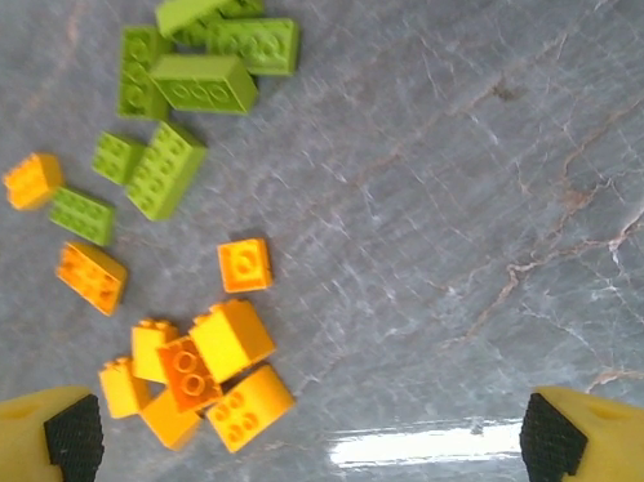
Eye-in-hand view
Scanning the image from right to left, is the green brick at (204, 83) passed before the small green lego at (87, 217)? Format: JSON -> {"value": "yes"}
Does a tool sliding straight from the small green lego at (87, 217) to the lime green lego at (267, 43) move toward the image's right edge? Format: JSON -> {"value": "yes"}
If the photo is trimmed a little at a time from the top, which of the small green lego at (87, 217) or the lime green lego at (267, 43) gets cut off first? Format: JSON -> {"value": "the lime green lego"}
